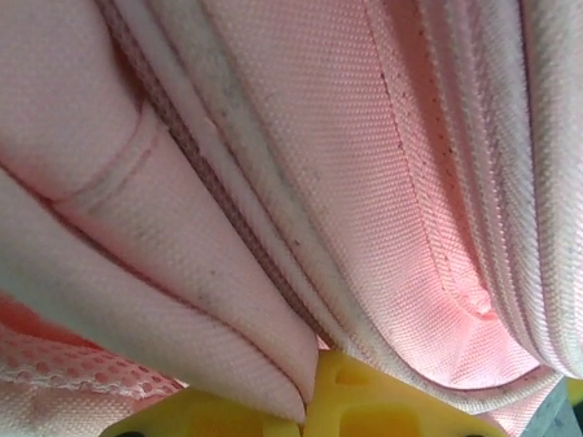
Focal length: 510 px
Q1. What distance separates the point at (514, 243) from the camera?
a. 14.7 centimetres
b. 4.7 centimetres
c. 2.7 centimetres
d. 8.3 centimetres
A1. d

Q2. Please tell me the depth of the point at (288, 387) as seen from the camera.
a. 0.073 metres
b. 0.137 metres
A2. a

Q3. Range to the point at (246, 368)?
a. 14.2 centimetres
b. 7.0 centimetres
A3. b

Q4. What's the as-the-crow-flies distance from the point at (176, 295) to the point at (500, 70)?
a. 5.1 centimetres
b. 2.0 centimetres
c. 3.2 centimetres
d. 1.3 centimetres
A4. a

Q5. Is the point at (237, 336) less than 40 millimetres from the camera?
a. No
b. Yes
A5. a

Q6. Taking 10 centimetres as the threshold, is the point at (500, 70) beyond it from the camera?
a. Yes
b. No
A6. b

